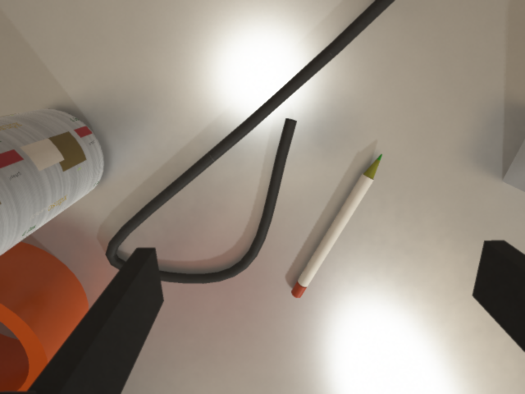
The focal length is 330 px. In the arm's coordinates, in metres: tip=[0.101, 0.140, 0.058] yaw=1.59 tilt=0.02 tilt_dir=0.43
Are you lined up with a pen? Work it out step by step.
Pen: at (335, 228)
Going straight down, the gripper lands at: (291, 174)
Error right in the picture ≈ 0.026 m
Error up in the picture ≈ -0.034 m
Picture right, in the arm's axes = (cos(yaw), sin(yaw)) = (cos(1.59), sin(1.59)) = (-0.019, 1.000)
Picture up, in the arm's axes = (-sin(yaw), cos(yaw)) = (-1.000, -0.019)
Move = error right * picture right + error up * picture up = 0.026 * (-0.019, 1.000) + (-0.034) * (-1.000, -0.019) = (0.034, 0.027) m
Target = tip + move = (0.101, 0.140) + (0.034, 0.027) = (0.135, 0.167) m
Distance to move = sqrt(0.034^2 + 0.027^2) = 0.043 m
Lined up (within 0.02 m)? 0.043 >= 0.02, so no
